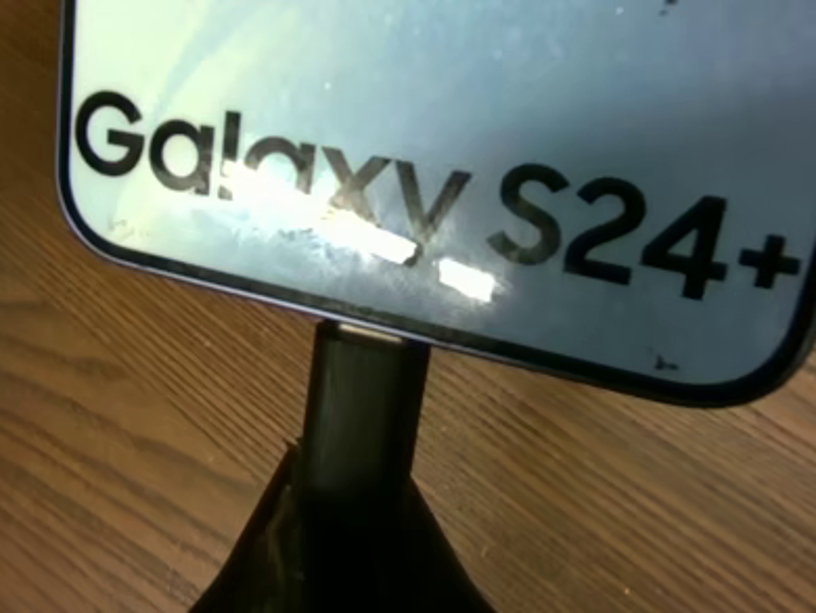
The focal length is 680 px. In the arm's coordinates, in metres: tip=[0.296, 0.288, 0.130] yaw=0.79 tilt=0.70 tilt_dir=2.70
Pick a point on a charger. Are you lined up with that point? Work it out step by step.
Charger: at (369, 392)
Going straight down, the gripper lands at: (473, 429)
Error right in the picture ≈ 0.008 m (measured parallel to the ground, though from here the point appears left of the landing spot)
Error up in the picture ≈ 0.012 m
Picture right, in the arm's axes = (cos(yaw), sin(yaw)) = (cos(0.79), sin(0.79)) = (0.704, 0.710)
Picture up, in the arm's axes = (-sin(yaw), cos(yaw)) = (-0.710, 0.704)
Move = error right × picture right + error up × picture up = 0.008 × (0.704, 0.710) + 0.012 × (-0.710, 0.704) = (-0.003, 0.014) m
Goal = tip + move = (0.296, 0.288) + (-0.003, 0.014) = (0.293, 0.302) m
Distance to move = √((-0.003)² + 0.014²) = 0.014 m
Lined up (within 0.02 m)? 0.014 < 0.02, so yes
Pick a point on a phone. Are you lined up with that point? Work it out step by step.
Phone: at (494, 49)
Going straight down, the gripper lands at: (473, 429)
Error right in the picture ≈ 0.023 m
Error up in the picture ≈ 0.041 m
Picture right, in the arm's axes = (cos(yaw), sin(yaw)) = (cos(0.79), sin(0.79)) = (0.704, 0.710)
Picture up, in the arm's axes = (-sin(yaw), cos(yaw)) = (-0.710, 0.704)
Move = error right × picture right + error up × picture up = 0.023 × (0.704, 0.710) + 0.041 × (-0.710, 0.704) = (-0.013, 0.045) m
Goal = tip + move = (0.296, 0.288) + (-0.013, 0.045) = (0.283, 0.333) m
Distance to move = √((-0.013)² + 0.045²) = 0.047 m
Lined up (within 0.02 m)? 0.047 ≥ 0.02, so no
